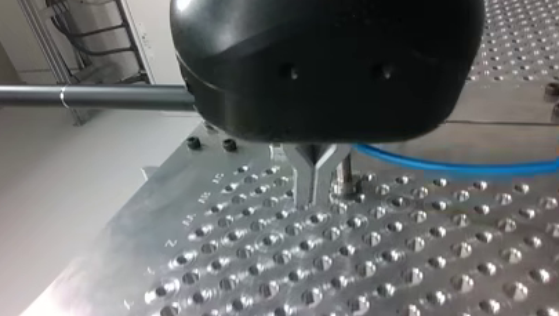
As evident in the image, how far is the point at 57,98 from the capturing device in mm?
533

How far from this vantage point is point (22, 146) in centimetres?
196.0

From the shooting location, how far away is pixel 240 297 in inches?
7.39

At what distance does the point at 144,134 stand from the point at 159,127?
7.5 centimetres

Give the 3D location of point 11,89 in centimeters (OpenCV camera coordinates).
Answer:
(-35.4, -9.1, 55.8)

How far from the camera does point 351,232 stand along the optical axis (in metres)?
0.21

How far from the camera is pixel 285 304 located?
181 mm

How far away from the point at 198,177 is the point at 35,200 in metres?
1.56

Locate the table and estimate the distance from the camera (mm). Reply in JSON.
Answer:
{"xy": [189, 268], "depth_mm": 207}

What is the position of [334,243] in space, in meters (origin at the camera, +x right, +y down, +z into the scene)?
(0.027, 0.042, 0.207)

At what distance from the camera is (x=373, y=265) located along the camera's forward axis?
0.19 metres

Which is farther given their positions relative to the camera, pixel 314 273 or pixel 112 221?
pixel 112 221

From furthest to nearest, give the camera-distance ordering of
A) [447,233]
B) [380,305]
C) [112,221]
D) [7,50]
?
[7,50] → [112,221] → [447,233] → [380,305]

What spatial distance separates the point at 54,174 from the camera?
170.6 centimetres

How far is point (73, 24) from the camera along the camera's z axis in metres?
2.02

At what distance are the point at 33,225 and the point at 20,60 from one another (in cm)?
141.2

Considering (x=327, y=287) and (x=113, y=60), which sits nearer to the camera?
(x=327, y=287)

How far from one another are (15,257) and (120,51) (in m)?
1.17
